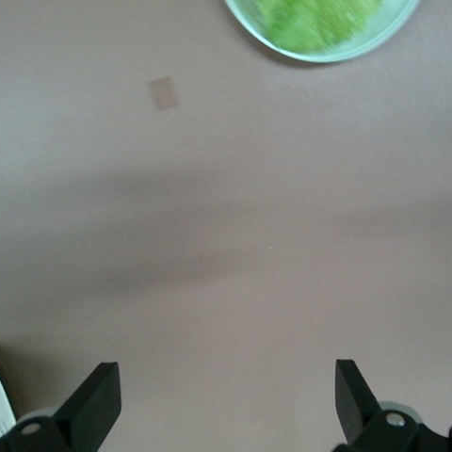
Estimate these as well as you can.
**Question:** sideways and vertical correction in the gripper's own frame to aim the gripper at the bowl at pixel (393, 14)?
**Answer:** 14.1 cm to the right / 24.7 cm up

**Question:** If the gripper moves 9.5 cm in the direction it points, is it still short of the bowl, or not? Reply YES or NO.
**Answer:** YES

